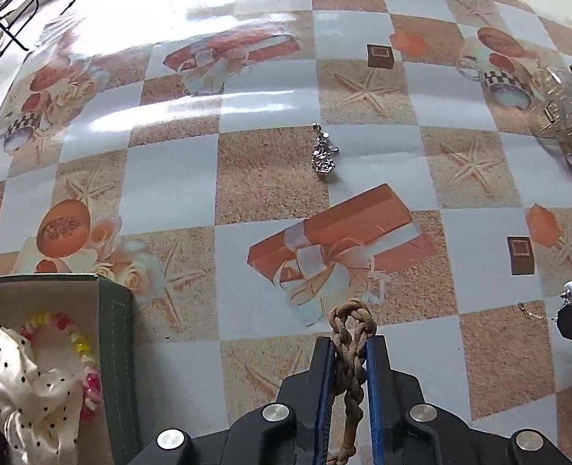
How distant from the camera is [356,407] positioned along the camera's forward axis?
0.111 metres

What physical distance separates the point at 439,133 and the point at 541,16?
27.6cm

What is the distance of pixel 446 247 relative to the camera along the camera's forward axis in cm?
18.3

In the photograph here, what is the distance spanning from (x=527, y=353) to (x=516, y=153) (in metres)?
0.144

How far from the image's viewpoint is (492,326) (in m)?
0.166

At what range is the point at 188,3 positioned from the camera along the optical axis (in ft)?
0.858

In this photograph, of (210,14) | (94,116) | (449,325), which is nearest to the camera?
(449,325)

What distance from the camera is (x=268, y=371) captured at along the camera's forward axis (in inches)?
6.56

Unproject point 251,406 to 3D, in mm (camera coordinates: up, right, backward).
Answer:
(-89, -21, -161)

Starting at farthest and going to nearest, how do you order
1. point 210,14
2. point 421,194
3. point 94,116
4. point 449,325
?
1. point 210,14
2. point 94,116
3. point 421,194
4. point 449,325

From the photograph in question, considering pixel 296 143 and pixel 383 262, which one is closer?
pixel 383 262

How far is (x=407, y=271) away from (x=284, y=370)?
8.6 cm

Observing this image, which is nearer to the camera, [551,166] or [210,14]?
[551,166]

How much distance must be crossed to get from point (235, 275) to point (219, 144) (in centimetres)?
8.5

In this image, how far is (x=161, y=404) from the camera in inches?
6.40

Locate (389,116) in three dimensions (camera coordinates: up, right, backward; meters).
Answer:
(0.080, 0.067, -0.215)

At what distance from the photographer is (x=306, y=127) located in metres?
0.213

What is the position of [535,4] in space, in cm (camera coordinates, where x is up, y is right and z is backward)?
(49.0, 46.8, -44.1)

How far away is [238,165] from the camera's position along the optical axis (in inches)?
8.12

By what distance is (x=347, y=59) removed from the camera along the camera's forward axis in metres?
0.231

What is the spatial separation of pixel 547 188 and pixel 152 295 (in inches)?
10.77

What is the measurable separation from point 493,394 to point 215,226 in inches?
7.40
